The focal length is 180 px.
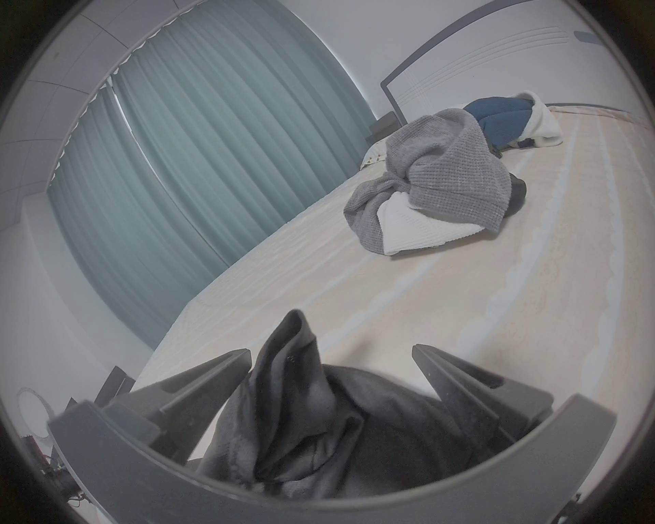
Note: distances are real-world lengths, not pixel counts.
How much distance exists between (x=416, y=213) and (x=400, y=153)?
0.091 metres

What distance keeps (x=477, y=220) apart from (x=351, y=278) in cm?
14.1

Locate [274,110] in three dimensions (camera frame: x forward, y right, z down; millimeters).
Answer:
(1006, -382, -1102)

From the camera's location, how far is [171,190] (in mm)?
1020

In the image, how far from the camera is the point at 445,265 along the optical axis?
13.9 cm

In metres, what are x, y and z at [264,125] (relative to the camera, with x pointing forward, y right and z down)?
(1.036, -0.445, -0.983)

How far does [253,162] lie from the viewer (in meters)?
1.115

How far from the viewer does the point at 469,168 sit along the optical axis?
0.369 ft

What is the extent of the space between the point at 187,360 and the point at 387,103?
1659mm

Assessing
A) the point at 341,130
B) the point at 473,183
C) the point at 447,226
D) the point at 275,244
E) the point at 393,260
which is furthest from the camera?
the point at 341,130

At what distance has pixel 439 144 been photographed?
0.135 meters

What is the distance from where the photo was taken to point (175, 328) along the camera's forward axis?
2.171 ft

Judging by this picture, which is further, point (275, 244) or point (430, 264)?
point (275, 244)

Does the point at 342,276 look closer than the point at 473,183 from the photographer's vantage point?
No

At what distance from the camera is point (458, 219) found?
131 millimetres

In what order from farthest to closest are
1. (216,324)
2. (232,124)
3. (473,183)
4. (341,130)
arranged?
(341,130), (232,124), (216,324), (473,183)

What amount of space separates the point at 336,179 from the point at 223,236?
0.977m

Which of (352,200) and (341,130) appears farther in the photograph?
(341,130)

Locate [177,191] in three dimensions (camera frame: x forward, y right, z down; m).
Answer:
(1.038, -1.137, -0.534)

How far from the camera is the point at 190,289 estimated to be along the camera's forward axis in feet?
4.328

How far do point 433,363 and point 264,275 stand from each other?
1.303 ft

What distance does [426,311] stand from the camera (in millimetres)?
118

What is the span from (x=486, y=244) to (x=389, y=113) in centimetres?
140.8
